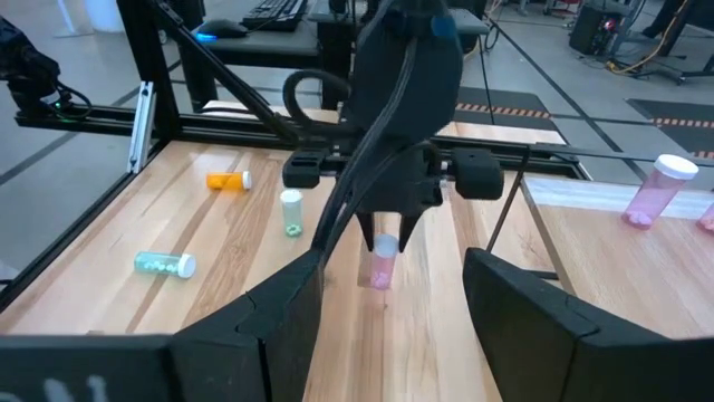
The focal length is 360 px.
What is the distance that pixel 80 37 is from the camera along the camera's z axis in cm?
342.6

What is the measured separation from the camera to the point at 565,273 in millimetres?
269

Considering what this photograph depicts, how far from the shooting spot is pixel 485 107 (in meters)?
2.983

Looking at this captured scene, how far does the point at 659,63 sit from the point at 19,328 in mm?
5320

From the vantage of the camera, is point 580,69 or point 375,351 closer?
point 375,351

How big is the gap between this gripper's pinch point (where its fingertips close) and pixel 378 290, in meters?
0.327

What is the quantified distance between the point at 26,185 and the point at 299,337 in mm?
2262

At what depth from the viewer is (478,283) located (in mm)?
95

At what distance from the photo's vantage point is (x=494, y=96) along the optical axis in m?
3.184

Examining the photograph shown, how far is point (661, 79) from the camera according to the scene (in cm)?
385.1

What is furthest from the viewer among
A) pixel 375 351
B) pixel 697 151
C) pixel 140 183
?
pixel 697 151

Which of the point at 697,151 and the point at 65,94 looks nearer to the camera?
the point at 65,94

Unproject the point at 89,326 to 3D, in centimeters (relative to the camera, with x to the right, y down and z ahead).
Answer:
(-27.8, 12.7, 36.4)

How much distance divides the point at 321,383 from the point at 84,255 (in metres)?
0.333

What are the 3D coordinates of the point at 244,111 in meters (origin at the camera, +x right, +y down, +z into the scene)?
(-0.236, -0.184, 0.726)

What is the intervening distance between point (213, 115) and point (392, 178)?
1.850 ft

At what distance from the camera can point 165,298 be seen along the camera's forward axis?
39.6 centimetres

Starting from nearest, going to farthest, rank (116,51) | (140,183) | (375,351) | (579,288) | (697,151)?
(579,288) → (375,351) → (140,183) → (697,151) → (116,51)

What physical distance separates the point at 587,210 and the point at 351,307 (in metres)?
0.255

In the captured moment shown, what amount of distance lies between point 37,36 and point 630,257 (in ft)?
15.473

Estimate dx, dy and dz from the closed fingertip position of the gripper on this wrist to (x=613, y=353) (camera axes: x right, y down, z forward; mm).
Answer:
(25, 3, -58)

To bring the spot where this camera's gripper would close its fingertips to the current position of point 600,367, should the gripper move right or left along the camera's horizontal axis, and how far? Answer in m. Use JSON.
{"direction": "right", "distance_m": 0.025}

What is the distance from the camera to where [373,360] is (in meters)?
0.357

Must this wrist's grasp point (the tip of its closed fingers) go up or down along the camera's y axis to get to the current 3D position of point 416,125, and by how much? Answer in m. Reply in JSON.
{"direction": "up", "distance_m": 0.063}

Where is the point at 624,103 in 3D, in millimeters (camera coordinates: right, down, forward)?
(2392, -903, 3254)

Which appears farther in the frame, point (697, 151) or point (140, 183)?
point (697, 151)

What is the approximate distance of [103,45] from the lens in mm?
3321
